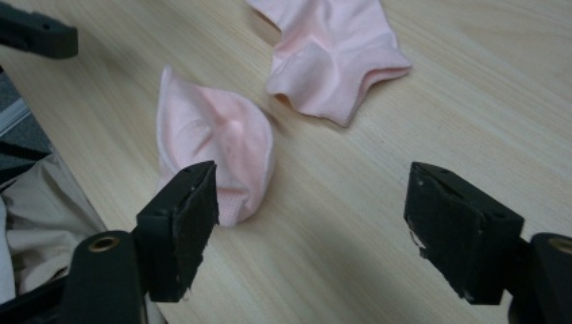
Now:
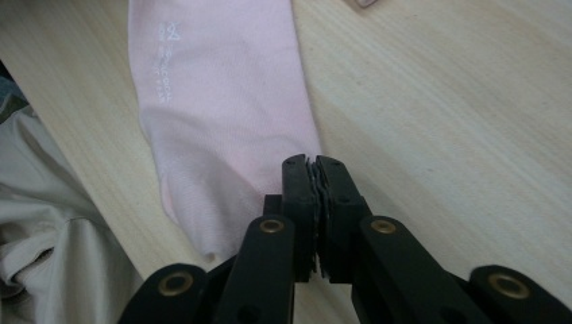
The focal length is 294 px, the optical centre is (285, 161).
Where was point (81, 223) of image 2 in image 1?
hidden
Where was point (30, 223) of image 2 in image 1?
[47, 249]
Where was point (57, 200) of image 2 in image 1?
[70, 230]
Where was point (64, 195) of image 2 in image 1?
[76, 225]
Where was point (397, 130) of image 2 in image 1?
[319, 156]
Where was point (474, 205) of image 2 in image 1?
[372, 206]
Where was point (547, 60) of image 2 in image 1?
[419, 102]
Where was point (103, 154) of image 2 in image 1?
[110, 185]
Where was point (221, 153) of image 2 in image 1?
hidden
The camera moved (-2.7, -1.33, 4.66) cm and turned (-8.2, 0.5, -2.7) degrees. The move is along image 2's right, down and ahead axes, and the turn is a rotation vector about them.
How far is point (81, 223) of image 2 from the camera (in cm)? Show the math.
In image 1: hidden, so can't triangulate
Depth ~ 17.4 cm
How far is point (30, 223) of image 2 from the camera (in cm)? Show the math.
In image 1: (47, 249)
Lens distortion: small
With the camera's turn undone = (47, 249) rotated by (8.2, -0.5, 2.7) degrees = (47, 194)
Parallax in y = 194 - 223 = -29 px
Pixels from centre = 194 - 161 = 33 px
Depth = (focal length * move down - pixels from centre * move ahead) / parallax = (294 * (-1.33) - 33 * 4.66) / (-29) = (-391.02 - 153.78) / (-29) = -544.8 / (-29) = 18.8 cm
